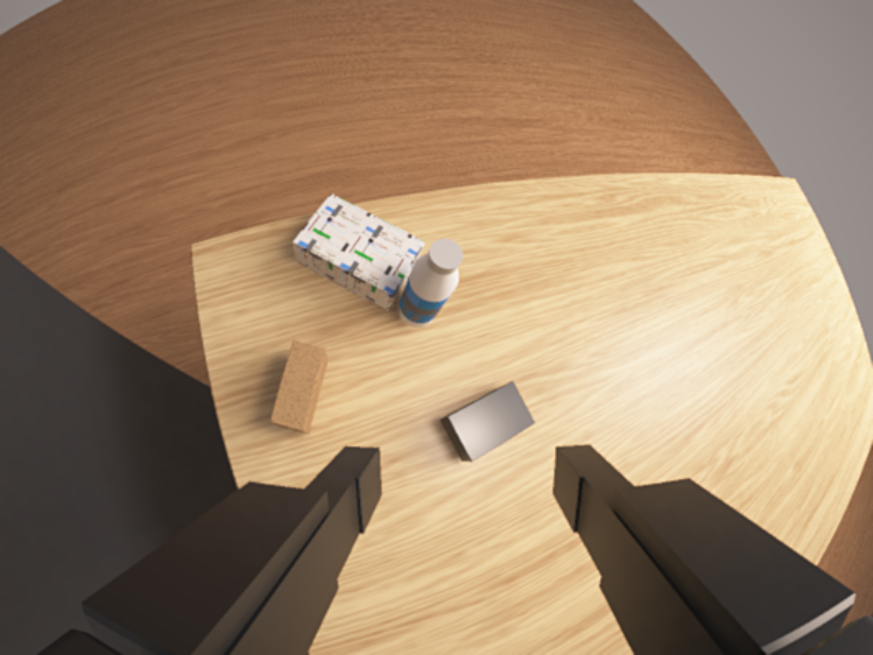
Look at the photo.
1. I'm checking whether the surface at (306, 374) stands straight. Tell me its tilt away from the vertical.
90 deg
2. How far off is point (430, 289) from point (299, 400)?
6.3 in
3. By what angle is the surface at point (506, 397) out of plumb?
90 deg
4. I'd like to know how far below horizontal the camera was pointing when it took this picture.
67 deg
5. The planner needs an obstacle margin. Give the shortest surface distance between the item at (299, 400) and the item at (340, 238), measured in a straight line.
3.4 in
